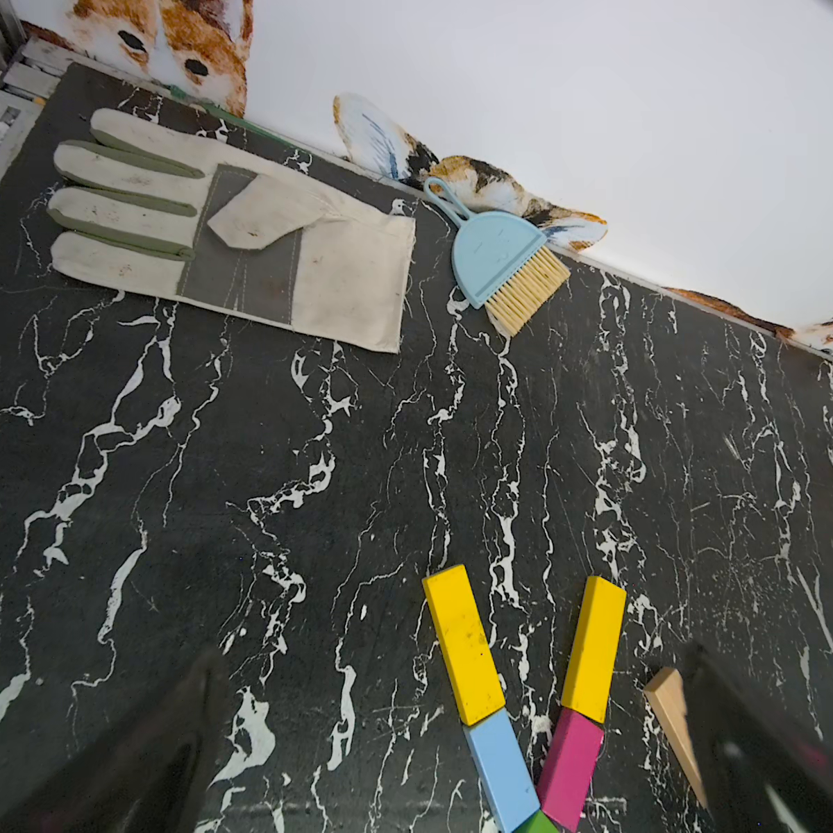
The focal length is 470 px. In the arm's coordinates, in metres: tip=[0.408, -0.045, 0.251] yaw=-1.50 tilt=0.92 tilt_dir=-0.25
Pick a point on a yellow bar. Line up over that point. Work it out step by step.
Yellow bar: pixel (466, 652)
Going straight down, the gripper lands at: (318, 630)
Error right in the image ~ 0.096 m
Error up in the image ~ -0.014 m
Image right, in the arm's axes = (cos(yaw), sin(yaw)) = (cos(-1.50), sin(-1.50)) = (0.071, -0.997)
Image up, in the arm's axes = (-sin(yaw), cos(yaw)) = (0.997, 0.071)
Move = error right * image right + error up * image up = 0.096 * (0.071, -0.997) + (-0.014) * (0.997, 0.071) = (-0.007, -0.097) m
New position = tip + move = (0.408, -0.045) + (-0.007, -0.097) = (0.401, -0.142) m
Length of the move = sqrt((-0.007)**2 + (-0.097)**2) = 0.097 m
Lined up before moving (within 0.02 m)? 0.097 >= 0.02, so no
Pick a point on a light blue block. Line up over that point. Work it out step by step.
Light blue block: pixel (503, 773)
Going straight down, the gripper lands at: (318, 630)
Error right in the image ~ 0.122 m
Error up in the image ~ -0.080 m
Image right, in the arm's axes = (cos(yaw), sin(yaw)) = (cos(-1.50), sin(-1.50)) = (0.071, -0.997)
Image up, in the arm's axes = (-sin(yaw), cos(yaw)) = (0.997, 0.071)
Move = error right * image right + error up * image up = 0.122 * (0.071, -0.997) + (-0.080) * (0.997, 0.071) = (-0.071, -0.127) m
New position = tip + move = (0.408, -0.045) + (-0.071, -0.127) = (0.337, -0.172) m
Length of the move = sqrt((-0.071)**2 + (-0.127)**2) = 0.145 m
Lined up before moving (within 0.02 m)? 0.145 >= 0.02, so no
